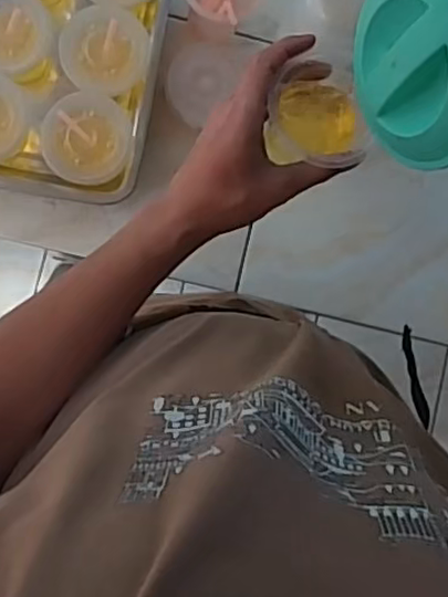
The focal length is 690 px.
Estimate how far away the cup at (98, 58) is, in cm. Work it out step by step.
Endpoints: (106, 5), (106, 96)
Real size ~ 9.8 cm
Size in the image = 96 - 5 = 91 px
Depth = focal length * real size / size in the image = 690 * 9.8 / 91 = 74.3 cm
